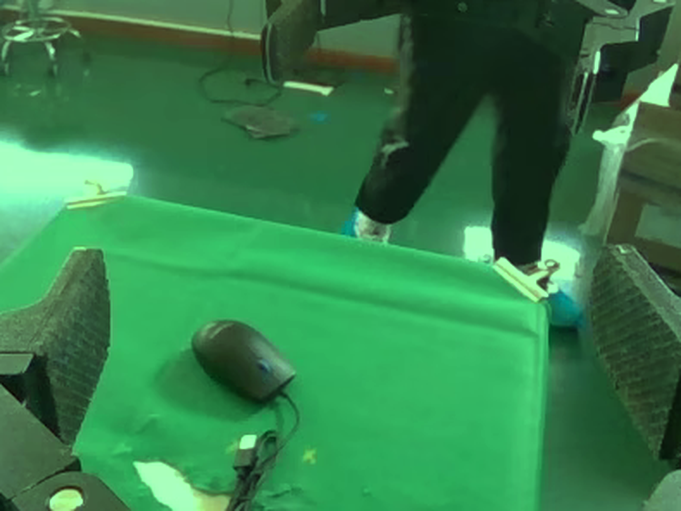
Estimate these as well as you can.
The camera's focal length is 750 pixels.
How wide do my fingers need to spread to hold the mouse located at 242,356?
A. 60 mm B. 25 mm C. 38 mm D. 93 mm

A. 60 mm

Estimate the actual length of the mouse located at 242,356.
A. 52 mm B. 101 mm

B. 101 mm

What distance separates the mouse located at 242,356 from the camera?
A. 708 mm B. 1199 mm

A. 708 mm

